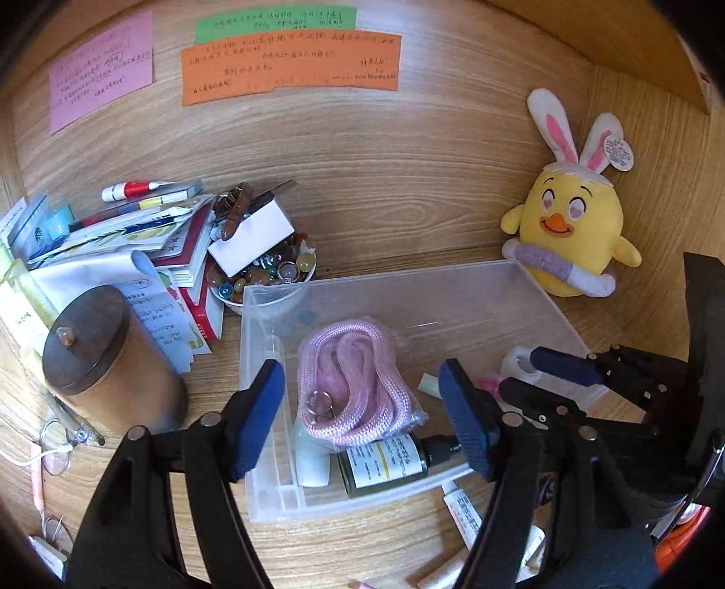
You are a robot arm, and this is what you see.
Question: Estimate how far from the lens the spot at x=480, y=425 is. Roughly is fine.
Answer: 0.07 meters

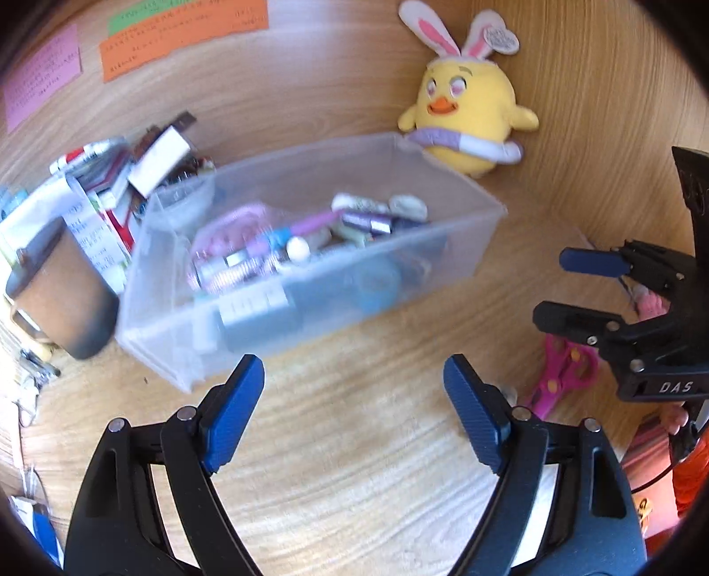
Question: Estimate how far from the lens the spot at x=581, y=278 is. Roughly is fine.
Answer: 0.22 meters

